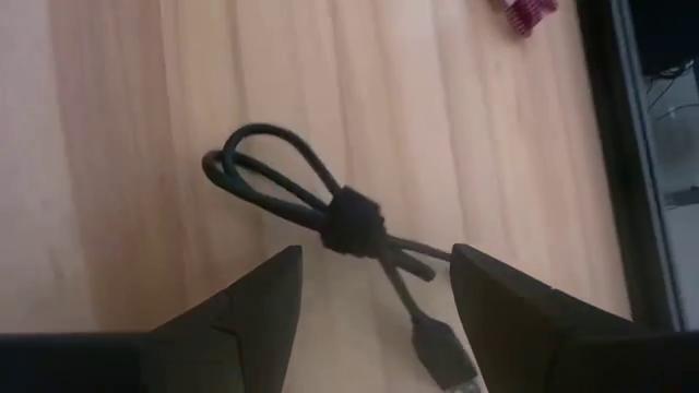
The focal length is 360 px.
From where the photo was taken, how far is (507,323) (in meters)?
0.076

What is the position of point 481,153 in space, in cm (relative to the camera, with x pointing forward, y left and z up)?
(17.4, -6.6, 2.3)

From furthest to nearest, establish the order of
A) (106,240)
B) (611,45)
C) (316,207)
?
1. (611,45)
2. (316,207)
3. (106,240)

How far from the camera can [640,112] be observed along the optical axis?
21.9 centimetres

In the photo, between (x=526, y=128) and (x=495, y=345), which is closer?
(x=495, y=345)

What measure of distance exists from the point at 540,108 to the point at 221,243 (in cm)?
18.7

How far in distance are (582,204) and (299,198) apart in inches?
7.15

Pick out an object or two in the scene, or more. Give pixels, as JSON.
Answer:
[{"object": "black bundled cable", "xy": [328, 213]}]

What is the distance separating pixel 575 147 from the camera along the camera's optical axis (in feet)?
0.702

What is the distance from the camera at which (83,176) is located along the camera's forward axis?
9.7cm

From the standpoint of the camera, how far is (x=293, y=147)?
0.128 metres

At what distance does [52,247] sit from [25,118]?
1.37 inches

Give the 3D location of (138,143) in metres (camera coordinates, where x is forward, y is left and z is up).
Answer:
(0.105, 0.062, 0.017)

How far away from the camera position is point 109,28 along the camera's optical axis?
104mm

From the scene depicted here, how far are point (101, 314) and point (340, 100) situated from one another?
0.345 ft

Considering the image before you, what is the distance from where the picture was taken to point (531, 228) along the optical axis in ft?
0.611

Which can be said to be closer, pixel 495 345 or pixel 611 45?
pixel 495 345

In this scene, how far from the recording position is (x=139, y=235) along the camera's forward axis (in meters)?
0.102
